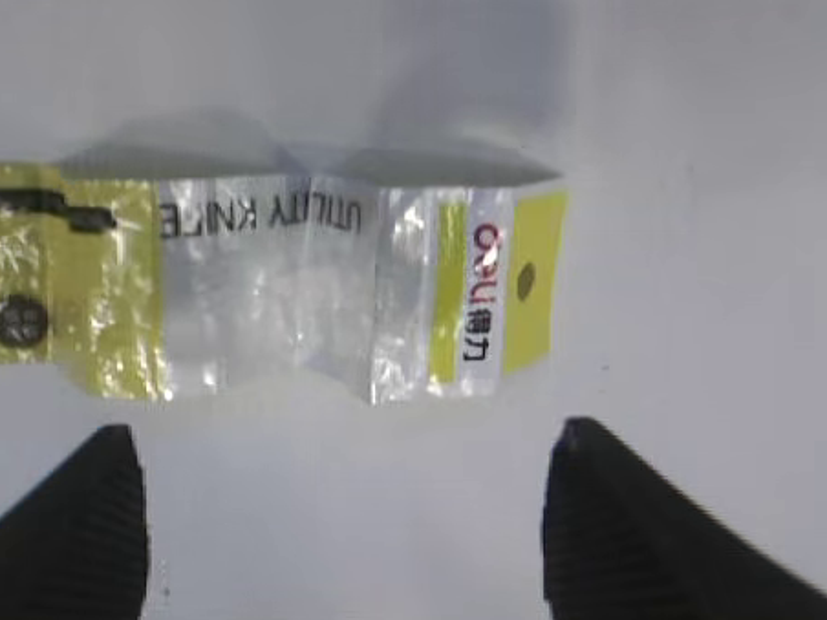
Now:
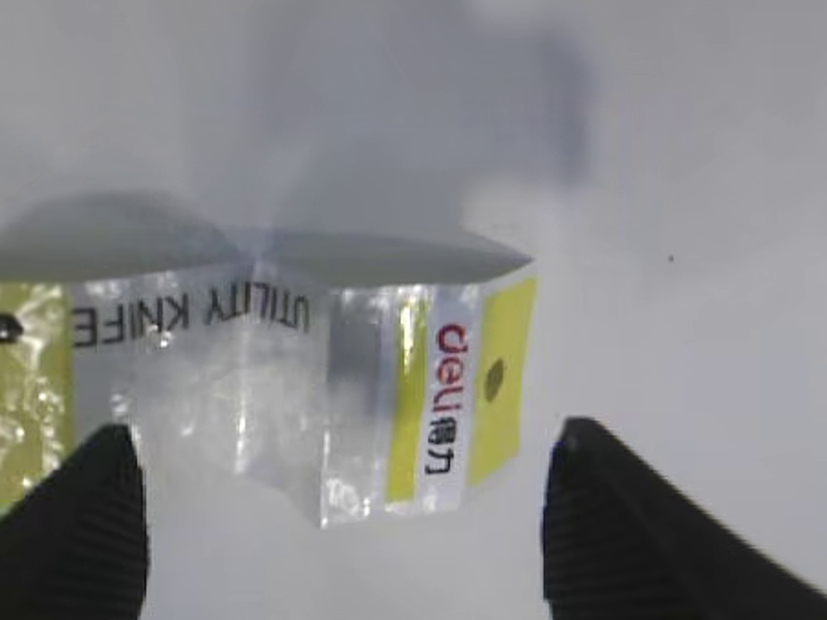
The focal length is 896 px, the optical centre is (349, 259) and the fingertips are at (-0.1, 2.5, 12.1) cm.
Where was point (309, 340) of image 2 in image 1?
[360, 241]
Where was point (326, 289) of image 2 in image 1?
[376, 193]
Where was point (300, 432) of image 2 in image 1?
[353, 325]
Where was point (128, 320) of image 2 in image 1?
[206, 218]
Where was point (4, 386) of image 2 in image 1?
[101, 273]
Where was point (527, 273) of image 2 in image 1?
[558, 186]
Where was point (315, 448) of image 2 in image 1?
[365, 339]
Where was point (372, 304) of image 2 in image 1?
[415, 206]
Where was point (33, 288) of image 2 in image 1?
[126, 183]
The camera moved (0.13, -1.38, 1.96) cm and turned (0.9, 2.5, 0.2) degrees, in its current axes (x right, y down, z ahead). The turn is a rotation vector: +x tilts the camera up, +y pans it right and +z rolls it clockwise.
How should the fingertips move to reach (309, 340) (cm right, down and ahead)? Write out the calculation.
Match in image 1: (360, 241)
Lens distortion: small
Without the rotation = (360, 241) rotated by (-0.9, -2.5, -0.2) degrees = (321, 255)
Shift in y = 255 - 340 = -85 px
Pixels from centre = 255 - 259 = -4 px
Depth = (focal length * move down - pixels from centre * move ahead) / shift = (896 * (-1.38) - (-4) * 1.96) / (-85) = (-1236.48 - (-7.84)) / (-85) = -1228.64 / (-85) = 14.5 cm
Right of the camera = (x - centre x) * depth / focal length = (309 - 349) * 14.5 / 896 = -0.6 cm
Down from the camera = (y - centre y) * depth / focal length = (340 - 259) * 14.5 / 896 = 1.3 cm
Offset = (right, down, depth) - fingertips = (-0.6, 1.3, 14.5) - (-0.1, 2.5, 12.1) = (-0.5, -1.2, 2.4) cm
Between the fingers? no
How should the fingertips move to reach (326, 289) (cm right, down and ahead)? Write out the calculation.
Match in image 1: (376, 193)
Lens distortion: small
Without the rotation = (376, 193) rotated by (-0.9, -2.5, -0.2) degrees = (337, 207)
Shift in y = 207 - 289 = -82 px
Pixels from centre = 207 - 259 = -52 px
Depth = (focal length * move down - pixels from centre * move ahead) / shift = (896 * (-1.38) - (-52) * 1.96) / (-82) = (-1236.48 - (-101.92)) / (-82) = -1134.56 / (-82) = 13.8 cm
Right of the camera = (x - centre x) * depth / focal length = (326 - 349) * 13.8 / 896 = -0.4 cm
Down from the camera = (y - centre y) * depth / focal length = (289 - 259) * 13.8 / 896 = 0.5 cm
Offset = (right, down, depth) - fingertips = (-0.4, 0.5, 13.8) - (-0.1, 2.5, 12.1) = (-0.3, -2.0, 1.7) cm
Between the fingers? no
